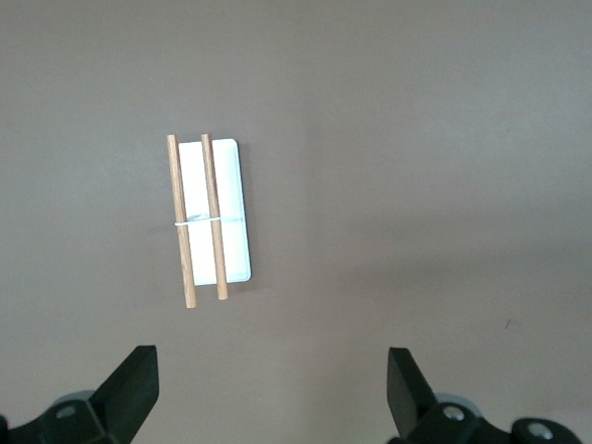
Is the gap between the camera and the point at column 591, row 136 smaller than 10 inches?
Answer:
Nope.
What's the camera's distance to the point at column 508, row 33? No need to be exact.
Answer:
Around 25 inches.
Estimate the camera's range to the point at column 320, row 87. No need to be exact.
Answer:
Around 26 inches.
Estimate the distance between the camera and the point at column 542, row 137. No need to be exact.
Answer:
Around 26 inches.
